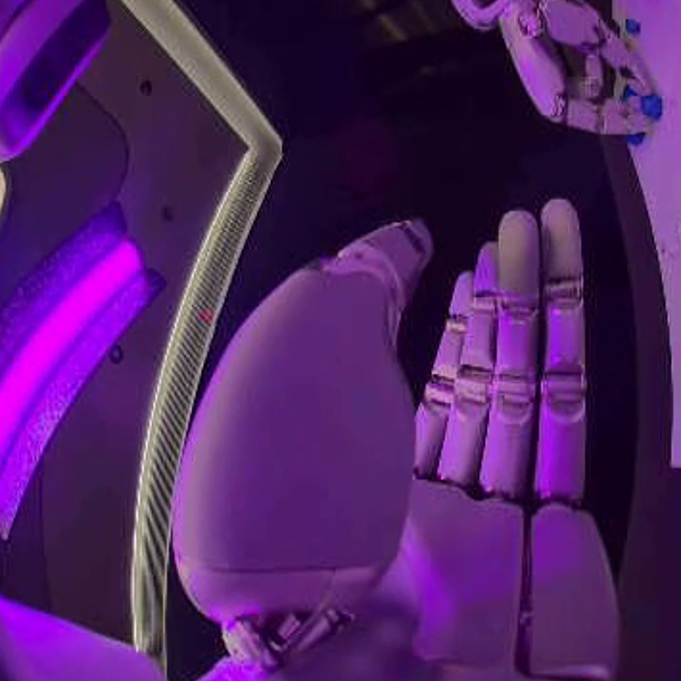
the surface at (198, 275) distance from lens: 4 feet
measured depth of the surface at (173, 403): 4 feet
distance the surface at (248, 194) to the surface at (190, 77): 3 feet
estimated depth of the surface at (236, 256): 5 feet
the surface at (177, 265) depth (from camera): 4 feet
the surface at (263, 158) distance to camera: 5 feet
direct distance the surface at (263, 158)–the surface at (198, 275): 3 feet
